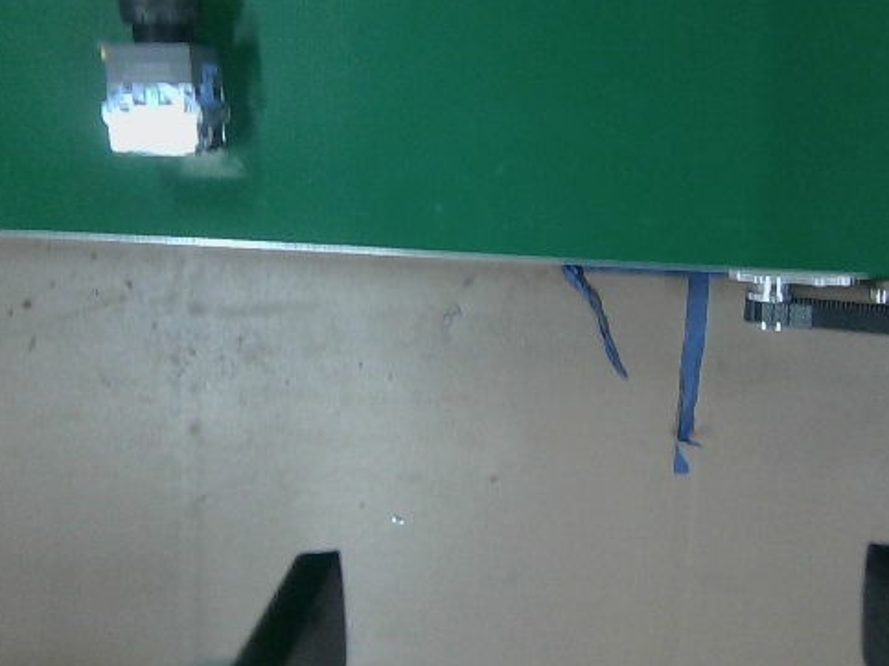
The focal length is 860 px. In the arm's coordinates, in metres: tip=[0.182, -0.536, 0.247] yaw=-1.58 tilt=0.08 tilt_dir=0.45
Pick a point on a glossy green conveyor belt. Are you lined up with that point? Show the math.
Glossy green conveyor belt: pixel (611, 65)
Spot straight below the gripper: (581, 356)
Gap right in the image ~ 0.014 m
Gap up in the image ~ 0.126 m
Image right, in the arm's axes = (cos(yaw), sin(yaw)) = (cos(-1.58), sin(-1.58)) = (-0.009, -1.000)
Image up, in the arm's axes = (-sin(yaw), cos(yaw)) = (1.000, -0.009)
Move = gap right * image right + gap up * image up = 0.014 * (-0.009, -1.000) + 0.126 * (1.000, -0.009) = (0.126, -0.015) m
Target = tip + move = (0.182, -0.536) + (0.126, -0.015) = (0.308, -0.551) m
Distance to move = sqrt(0.126**2 + (-0.015)**2) = 0.127 m
Lined up (within 0.02 m)? 0.127 >= 0.02, so no
